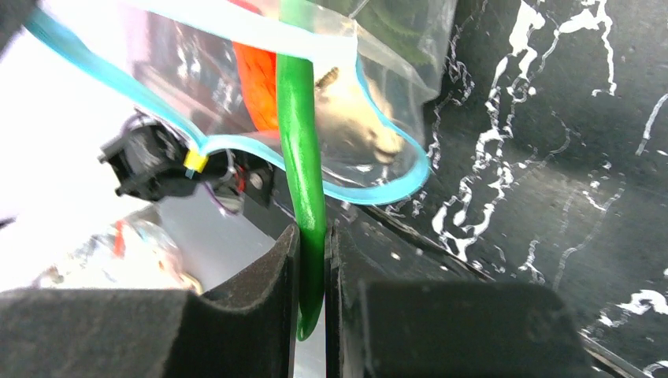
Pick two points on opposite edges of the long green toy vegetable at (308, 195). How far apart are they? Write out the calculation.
Physical size ≈ 1.2 cm
Endpoints: (292, 197), (323, 194)
Size in pixels = √((323 − 292)² + (197 − 194)²) = 31 px
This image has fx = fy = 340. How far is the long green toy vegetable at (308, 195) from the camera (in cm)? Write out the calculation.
Depth = focal length × physical size ÷ size in pixels = 340 × 1.2 ÷ 31 = 13.2 cm
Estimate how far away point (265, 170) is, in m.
0.44
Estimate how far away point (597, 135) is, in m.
0.21
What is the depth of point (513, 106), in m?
0.24
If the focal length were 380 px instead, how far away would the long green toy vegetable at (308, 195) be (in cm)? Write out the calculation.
Depth = focal length × physical size ÷ size in pixels = 380 × 1.2 ÷ 31 = 14.7 cm
